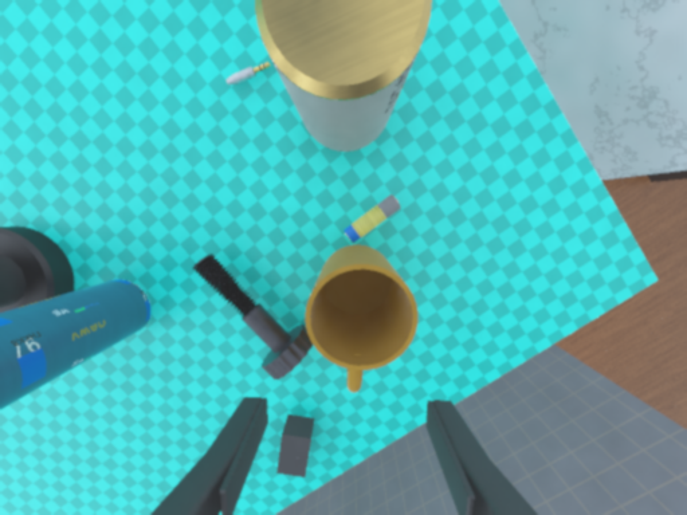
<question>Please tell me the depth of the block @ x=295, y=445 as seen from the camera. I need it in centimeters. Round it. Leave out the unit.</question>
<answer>24</answer>
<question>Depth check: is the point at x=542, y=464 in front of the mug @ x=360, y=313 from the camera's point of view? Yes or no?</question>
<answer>No.</answer>
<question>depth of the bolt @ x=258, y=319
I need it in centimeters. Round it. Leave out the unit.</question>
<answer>21</answer>
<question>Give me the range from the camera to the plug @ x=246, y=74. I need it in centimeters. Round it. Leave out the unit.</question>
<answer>20</answer>
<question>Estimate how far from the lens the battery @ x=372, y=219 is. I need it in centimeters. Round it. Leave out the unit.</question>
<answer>21</answer>
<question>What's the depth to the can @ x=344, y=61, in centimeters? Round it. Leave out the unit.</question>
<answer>11</answer>
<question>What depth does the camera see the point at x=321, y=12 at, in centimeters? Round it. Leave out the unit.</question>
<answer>11</answer>
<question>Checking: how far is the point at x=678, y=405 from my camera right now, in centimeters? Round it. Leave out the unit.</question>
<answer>128</answer>
